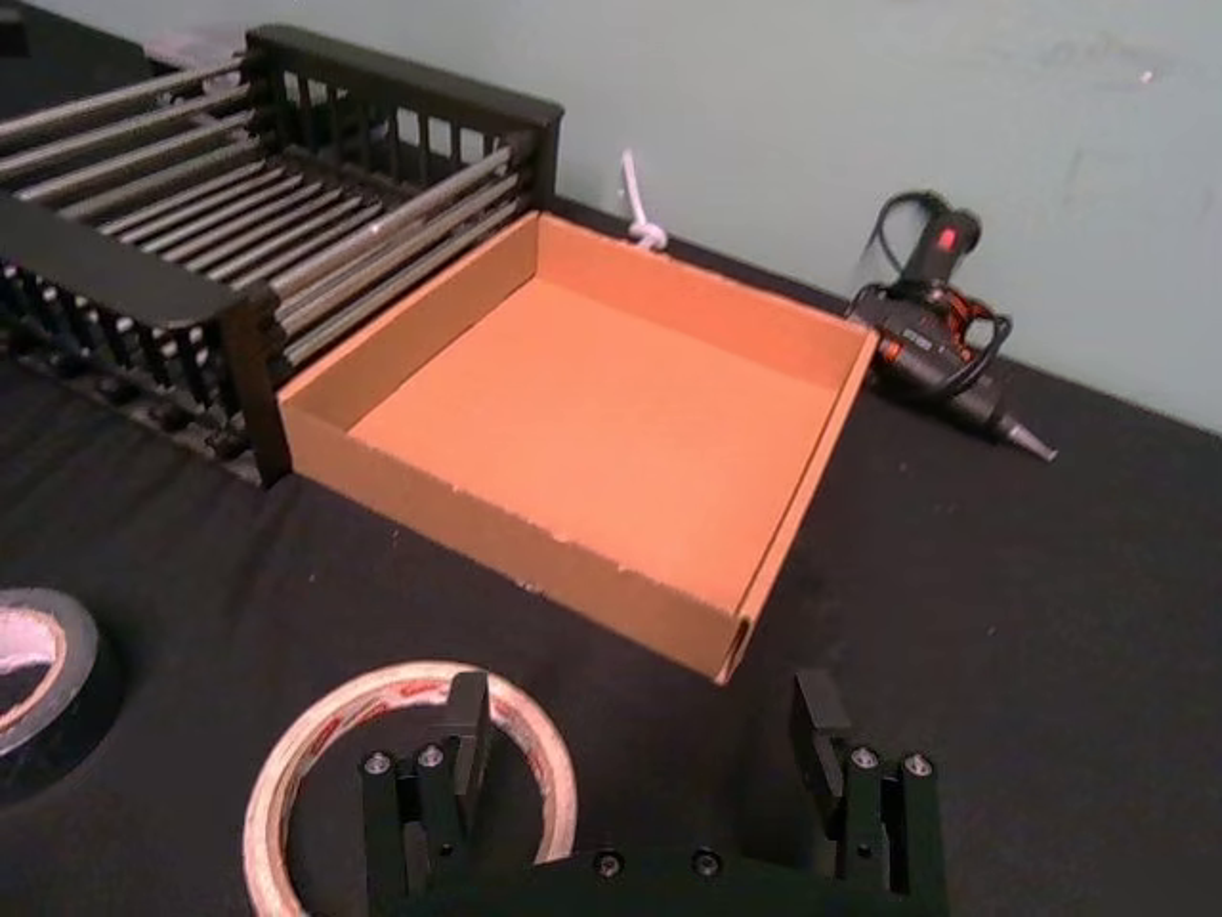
The width of the brown box is 197 millimetres.
